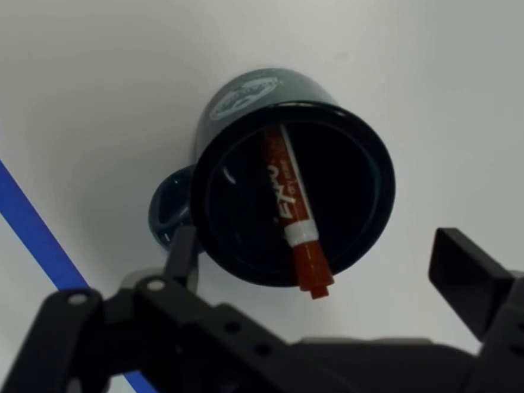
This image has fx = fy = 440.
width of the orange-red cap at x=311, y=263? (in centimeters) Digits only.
1.7

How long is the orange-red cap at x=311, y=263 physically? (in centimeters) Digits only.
2.8

